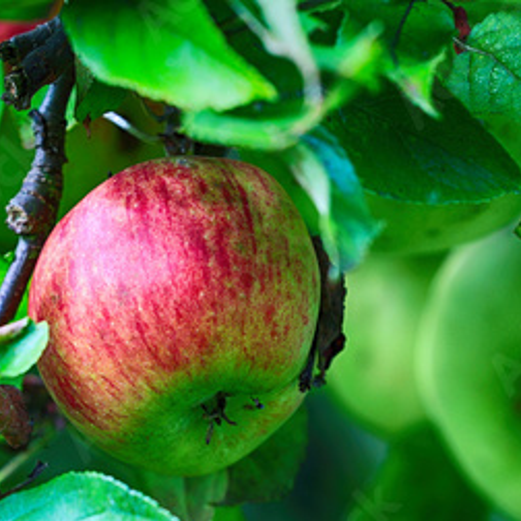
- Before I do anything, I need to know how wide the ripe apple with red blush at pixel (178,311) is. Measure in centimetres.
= 6.8
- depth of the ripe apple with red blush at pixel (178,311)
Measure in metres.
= 0.353
